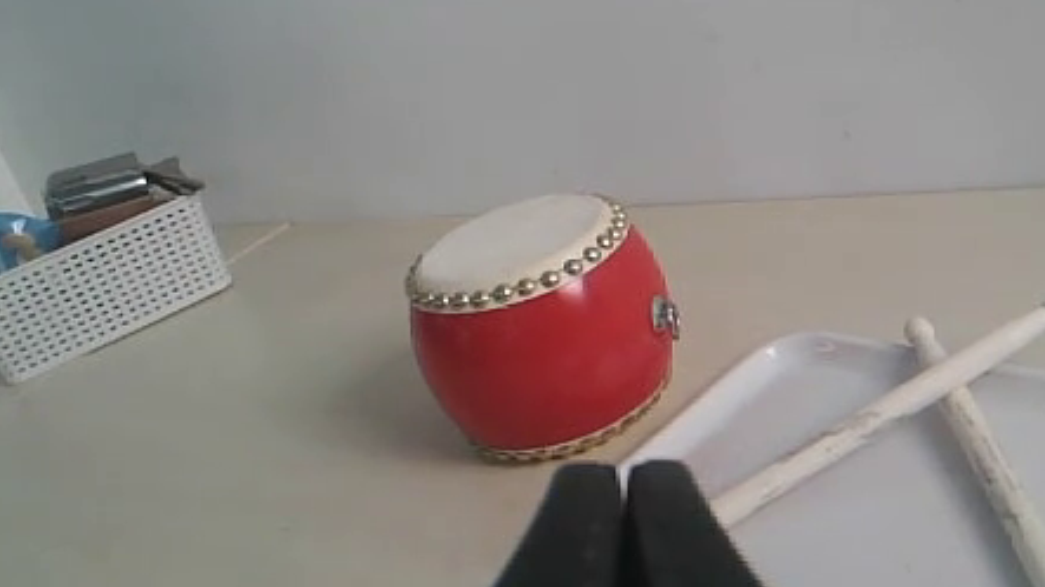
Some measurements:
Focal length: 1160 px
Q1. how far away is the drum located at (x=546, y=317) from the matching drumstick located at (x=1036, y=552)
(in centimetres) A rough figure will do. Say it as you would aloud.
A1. Twenty-five centimetres

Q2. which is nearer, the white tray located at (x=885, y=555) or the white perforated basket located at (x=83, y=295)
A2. The white tray

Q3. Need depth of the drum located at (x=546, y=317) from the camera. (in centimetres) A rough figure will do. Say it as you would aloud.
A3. Fifty-eight centimetres

